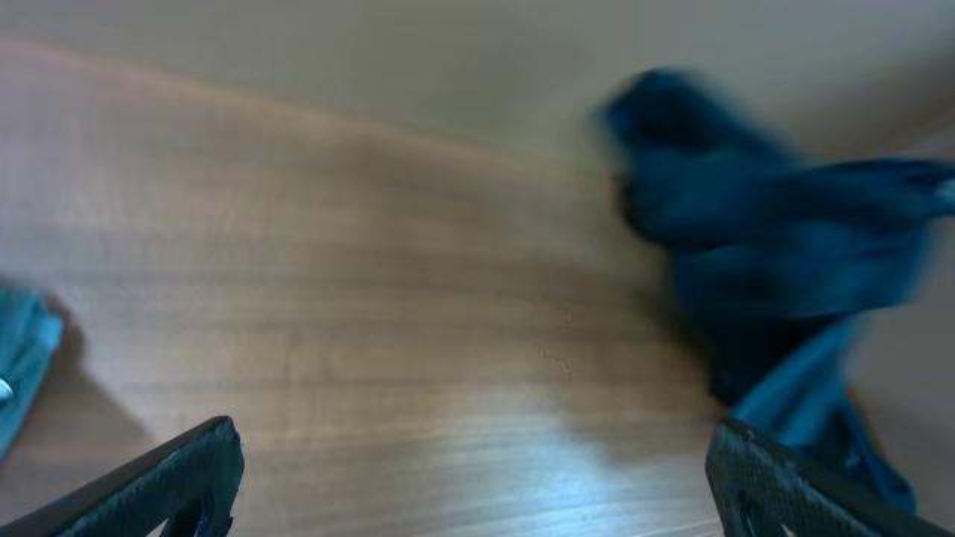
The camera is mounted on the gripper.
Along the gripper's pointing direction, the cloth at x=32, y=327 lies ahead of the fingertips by 0.203m.
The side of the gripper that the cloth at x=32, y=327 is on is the left.
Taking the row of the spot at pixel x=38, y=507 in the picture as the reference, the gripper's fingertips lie above it.
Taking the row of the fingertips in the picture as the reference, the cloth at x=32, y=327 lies above it.
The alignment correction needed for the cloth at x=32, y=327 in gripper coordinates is 0.303m left and 0.106m down.
